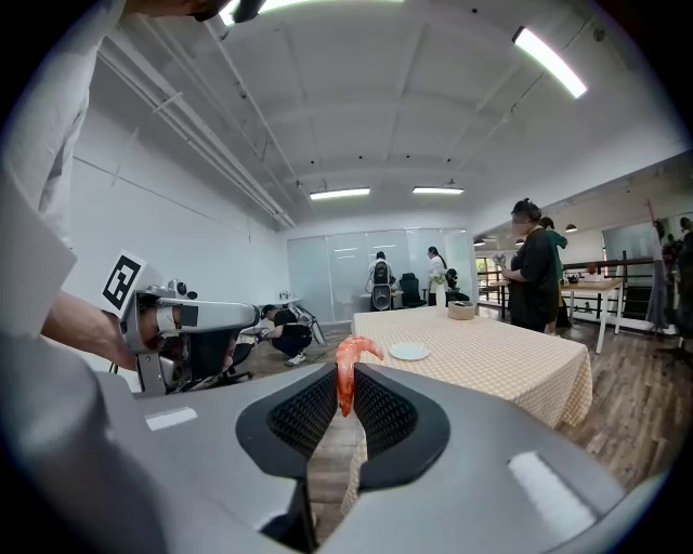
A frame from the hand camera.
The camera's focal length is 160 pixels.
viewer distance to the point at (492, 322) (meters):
0.71
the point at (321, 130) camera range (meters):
2.25
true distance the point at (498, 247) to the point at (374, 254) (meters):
5.73
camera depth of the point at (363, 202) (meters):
4.25
